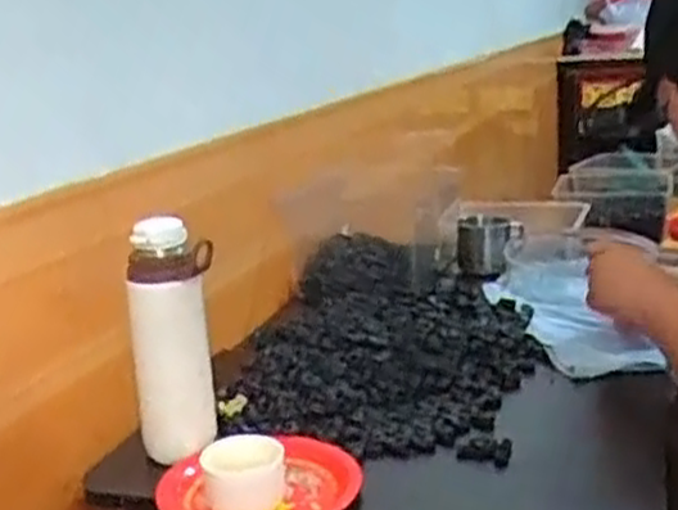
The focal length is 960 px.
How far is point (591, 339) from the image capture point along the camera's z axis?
1.162 m

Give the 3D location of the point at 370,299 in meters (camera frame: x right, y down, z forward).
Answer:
(0.038, 0.054, 1.156)

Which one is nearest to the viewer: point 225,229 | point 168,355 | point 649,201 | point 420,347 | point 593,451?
point 168,355

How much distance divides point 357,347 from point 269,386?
10.7 centimetres

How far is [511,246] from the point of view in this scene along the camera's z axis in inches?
56.12

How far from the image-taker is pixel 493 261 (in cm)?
145.7

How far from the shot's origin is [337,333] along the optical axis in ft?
3.496

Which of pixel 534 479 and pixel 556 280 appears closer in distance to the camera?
pixel 534 479

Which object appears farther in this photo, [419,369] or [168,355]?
[419,369]

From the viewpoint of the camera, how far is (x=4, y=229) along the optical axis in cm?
83.5

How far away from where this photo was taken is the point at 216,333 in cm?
145.0

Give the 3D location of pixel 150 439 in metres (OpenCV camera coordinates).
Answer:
(-0.178, 0.175, 0.899)

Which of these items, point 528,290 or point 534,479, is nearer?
point 534,479

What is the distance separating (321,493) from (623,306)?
433 millimetres

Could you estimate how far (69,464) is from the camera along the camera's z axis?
92.0 cm

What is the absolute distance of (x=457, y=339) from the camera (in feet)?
3.620

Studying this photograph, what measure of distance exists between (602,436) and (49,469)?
54.5cm

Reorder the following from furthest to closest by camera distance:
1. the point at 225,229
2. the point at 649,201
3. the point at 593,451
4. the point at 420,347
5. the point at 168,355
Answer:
the point at 649,201
the point at 225,229
the point at 420,347
the point at 593,451
the point at 168,355

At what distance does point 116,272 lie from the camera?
94.5cm

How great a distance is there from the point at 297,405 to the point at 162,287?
7.81 inches

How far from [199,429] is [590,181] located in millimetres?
2062

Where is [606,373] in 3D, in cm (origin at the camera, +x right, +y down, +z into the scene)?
(29.0, 12.8, 105.3)

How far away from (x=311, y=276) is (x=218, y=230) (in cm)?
16.0
